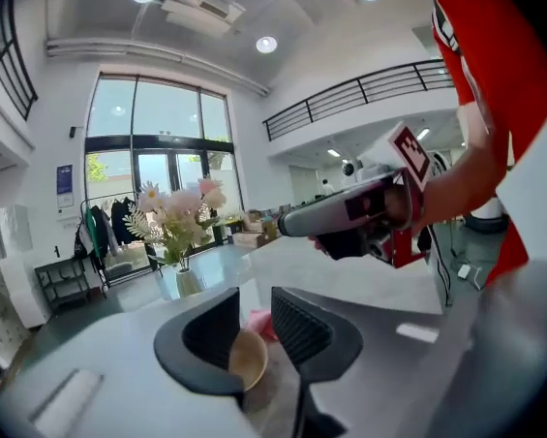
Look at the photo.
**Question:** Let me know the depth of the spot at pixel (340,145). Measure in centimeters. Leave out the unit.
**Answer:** 451.2

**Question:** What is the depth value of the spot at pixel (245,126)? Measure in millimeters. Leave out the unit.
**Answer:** 3828

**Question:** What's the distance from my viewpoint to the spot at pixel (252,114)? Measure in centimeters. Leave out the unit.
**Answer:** 400.0

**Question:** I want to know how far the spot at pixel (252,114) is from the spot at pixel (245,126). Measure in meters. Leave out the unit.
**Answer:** 0.608

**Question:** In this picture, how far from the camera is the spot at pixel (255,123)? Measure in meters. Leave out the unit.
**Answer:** 4.099

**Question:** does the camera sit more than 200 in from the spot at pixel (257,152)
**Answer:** No

